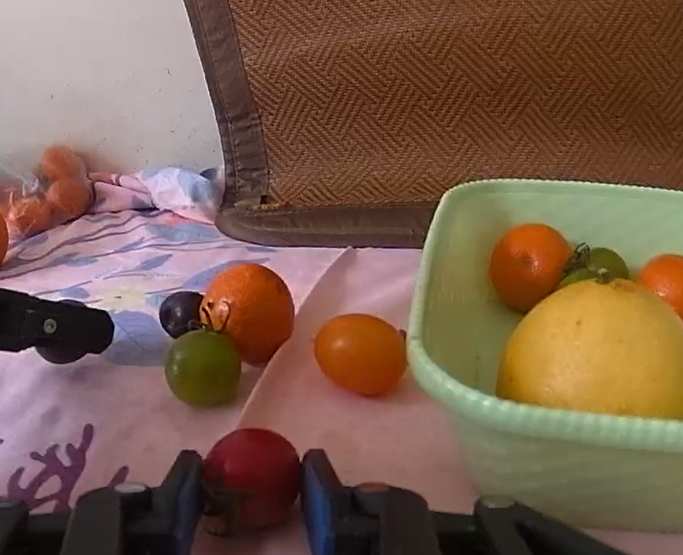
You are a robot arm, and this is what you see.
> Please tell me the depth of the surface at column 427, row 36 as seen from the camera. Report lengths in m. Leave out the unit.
0.360
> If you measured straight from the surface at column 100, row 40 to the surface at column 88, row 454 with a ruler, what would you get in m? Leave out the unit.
0.380
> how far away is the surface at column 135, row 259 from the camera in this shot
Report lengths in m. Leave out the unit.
0.353
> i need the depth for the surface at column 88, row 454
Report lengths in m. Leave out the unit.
0.185
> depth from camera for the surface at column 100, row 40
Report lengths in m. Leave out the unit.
0.429
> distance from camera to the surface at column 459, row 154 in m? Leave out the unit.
0.392
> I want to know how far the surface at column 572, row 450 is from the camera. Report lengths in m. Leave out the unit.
0.119
